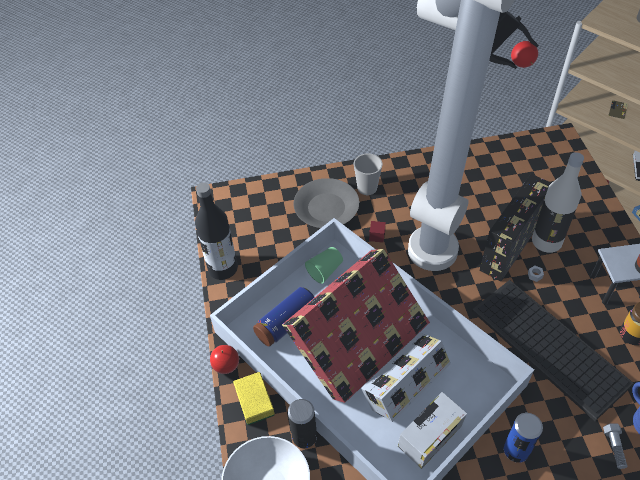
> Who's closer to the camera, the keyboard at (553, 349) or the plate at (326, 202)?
The keyboard.
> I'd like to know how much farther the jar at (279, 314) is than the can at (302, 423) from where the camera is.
0.23 m.
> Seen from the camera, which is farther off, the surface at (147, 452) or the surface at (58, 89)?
The surface at (58, 89).
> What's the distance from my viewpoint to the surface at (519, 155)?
1.98 m.
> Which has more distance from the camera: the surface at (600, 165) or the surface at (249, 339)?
The surface at (600, 165).
